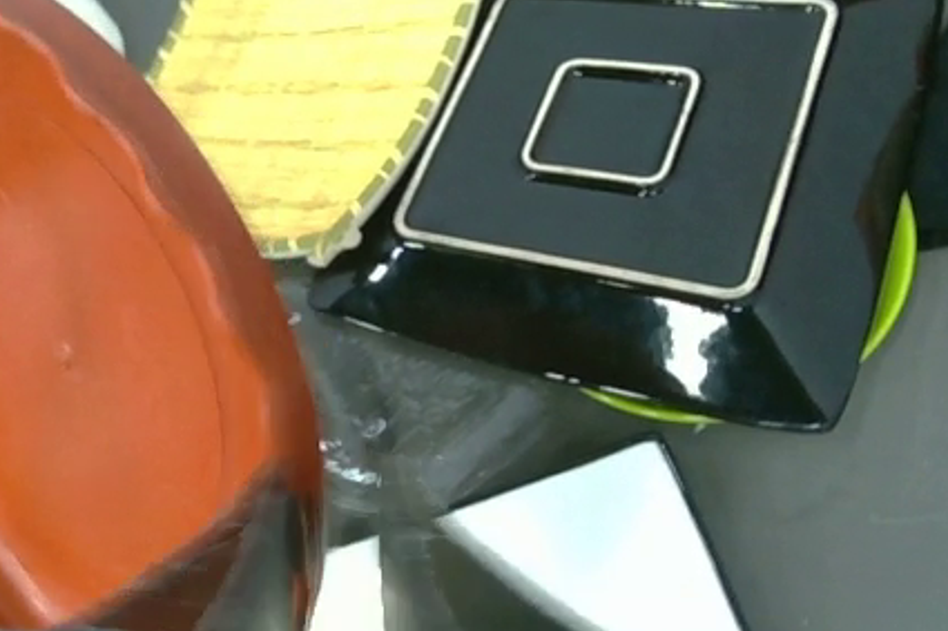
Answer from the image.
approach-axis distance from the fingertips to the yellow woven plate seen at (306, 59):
32.9 cm
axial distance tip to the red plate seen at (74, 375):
4.4 cm
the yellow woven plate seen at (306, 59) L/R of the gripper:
left
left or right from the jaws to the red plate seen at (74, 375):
left
